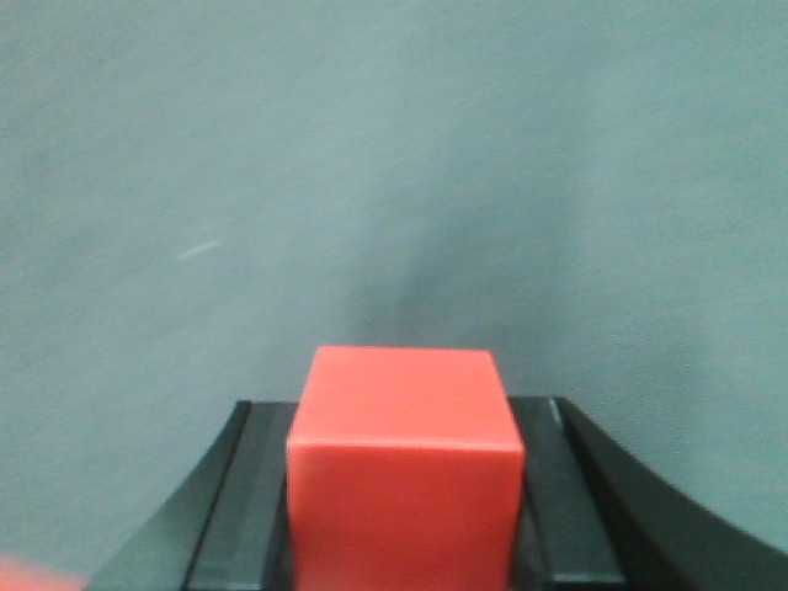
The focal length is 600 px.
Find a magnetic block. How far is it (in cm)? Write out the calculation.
Position in the image: (406, 450)
Endpoints: (287, 468), (522, 468)
Span in pixels = 522 - 287 = 235 px
True span: about 3.4 cm
Distance = focal length * true span / span in pixels = 600 * 3.4 / 235 = 8.7 cm
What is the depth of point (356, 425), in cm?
8.8
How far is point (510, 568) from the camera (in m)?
0.094
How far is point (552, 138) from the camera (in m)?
0.272
